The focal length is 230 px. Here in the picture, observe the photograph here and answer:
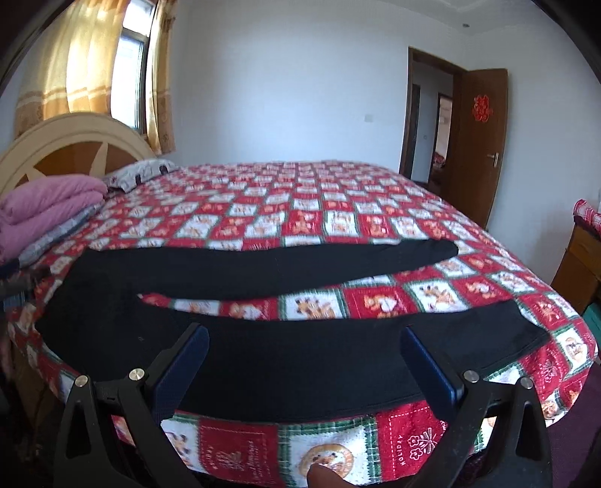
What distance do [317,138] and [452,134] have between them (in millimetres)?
1818

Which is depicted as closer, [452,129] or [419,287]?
[419,287]

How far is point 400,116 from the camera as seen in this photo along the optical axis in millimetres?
2028

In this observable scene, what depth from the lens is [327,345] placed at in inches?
8.93

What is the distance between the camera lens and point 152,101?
124.2 cm

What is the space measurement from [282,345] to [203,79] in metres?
2.61

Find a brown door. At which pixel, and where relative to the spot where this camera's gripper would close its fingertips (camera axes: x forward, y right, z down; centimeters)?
(481,143), offset (159.8, 196.3, -130.5)

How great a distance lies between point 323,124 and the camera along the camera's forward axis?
208.2 centimetres

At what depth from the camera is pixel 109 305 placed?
250mm

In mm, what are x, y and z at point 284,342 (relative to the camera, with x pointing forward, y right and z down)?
(231, -19, 88)

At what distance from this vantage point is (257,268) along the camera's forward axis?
0.34 metres

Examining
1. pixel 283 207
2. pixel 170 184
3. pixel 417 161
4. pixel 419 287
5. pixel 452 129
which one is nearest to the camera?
pixel 419 287

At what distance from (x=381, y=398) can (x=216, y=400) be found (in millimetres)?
158

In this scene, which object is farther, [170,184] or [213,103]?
[213,103]

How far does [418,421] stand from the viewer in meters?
0.15

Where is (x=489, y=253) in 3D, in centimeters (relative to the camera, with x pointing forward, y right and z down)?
(43.0, 45.9, -1.2)

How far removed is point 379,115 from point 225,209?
222.7 centimetres

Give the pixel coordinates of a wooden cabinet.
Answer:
(579,263)

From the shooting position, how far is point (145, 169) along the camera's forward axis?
3.333 ft

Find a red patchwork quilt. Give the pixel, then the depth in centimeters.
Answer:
(301,210), 63.1 centimeters
